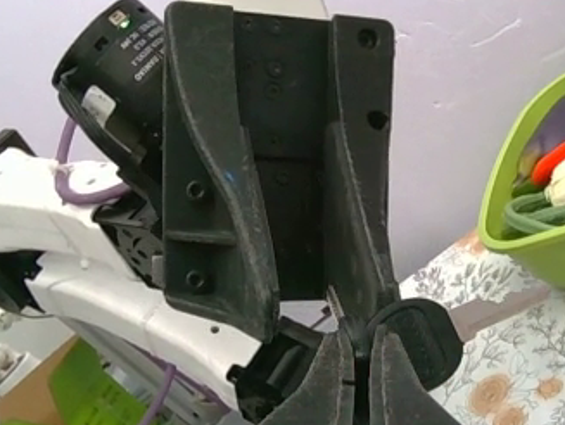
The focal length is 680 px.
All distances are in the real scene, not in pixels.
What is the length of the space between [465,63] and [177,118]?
22.11 inches

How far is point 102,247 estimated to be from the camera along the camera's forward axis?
0.437 meters

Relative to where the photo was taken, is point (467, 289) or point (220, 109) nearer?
point (220, 109)

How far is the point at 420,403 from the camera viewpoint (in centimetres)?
9.9

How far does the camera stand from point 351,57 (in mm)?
229

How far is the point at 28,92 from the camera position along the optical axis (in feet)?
2.447

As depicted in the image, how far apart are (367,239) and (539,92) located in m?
0.569

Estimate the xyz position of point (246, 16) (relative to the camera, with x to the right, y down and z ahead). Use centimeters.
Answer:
(-1.1, -6.5, 23.3)

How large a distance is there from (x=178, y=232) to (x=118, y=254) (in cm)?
20.8

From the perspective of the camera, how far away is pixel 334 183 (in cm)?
20.9

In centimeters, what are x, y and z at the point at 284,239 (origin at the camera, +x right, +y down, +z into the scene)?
(0.1, 0.9, 22.2)

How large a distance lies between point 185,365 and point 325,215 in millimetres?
335

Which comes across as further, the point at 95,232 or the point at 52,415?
the point at 52,415

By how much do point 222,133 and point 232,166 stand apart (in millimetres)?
13

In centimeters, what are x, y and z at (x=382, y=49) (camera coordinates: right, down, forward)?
(3.5, -5.6, 23.4)

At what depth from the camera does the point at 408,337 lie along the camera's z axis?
0.155m

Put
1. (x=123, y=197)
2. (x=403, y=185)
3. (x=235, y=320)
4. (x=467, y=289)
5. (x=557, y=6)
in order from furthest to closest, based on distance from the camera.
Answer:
1. (x=403, y=185)
2. (x=557, y=6)
3. (x=467, y=289)
4. (x=123, y=197)
5. (x=235, y=320)

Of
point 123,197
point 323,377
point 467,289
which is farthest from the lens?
point 467,289

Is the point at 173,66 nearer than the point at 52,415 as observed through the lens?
Yes

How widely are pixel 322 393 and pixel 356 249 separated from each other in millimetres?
78

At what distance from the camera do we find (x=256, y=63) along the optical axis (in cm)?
23.0

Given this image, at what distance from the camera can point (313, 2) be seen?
0.253m

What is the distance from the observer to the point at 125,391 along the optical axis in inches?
38.45
